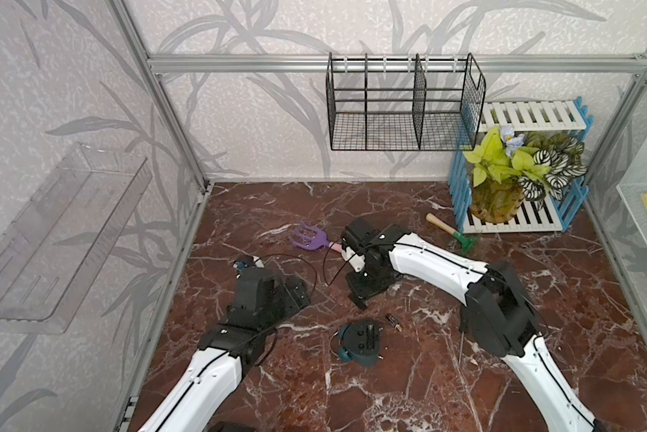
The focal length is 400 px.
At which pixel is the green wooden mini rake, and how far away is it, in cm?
(466, 243), 108.8 cm
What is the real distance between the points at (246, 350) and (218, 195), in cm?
72.4
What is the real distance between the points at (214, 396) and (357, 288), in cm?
40.1
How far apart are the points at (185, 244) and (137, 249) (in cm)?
18.4
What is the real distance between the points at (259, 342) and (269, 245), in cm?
49.0
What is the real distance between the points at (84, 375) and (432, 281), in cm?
70.3
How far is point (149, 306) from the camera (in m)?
1.007
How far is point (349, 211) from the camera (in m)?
1.161
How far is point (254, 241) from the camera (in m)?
1.095
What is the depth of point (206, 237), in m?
1.099
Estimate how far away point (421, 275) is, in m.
0.694
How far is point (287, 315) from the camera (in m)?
0.766
